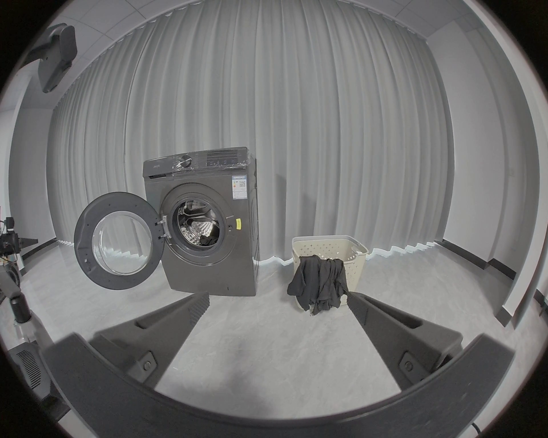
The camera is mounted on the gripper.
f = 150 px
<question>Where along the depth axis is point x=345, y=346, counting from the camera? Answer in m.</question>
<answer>0.50 m.</answer>
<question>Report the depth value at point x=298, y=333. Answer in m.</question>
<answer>0.60 m.</answer>
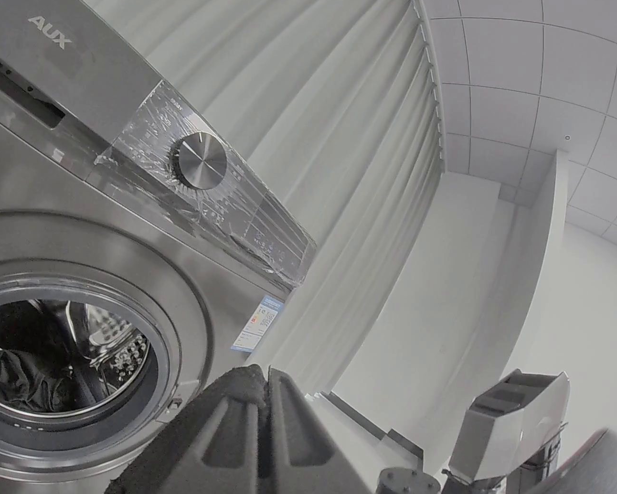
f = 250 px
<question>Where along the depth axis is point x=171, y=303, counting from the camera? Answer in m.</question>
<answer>0.28 m.</answer>
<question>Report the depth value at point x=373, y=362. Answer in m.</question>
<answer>2.34 m.</answer>
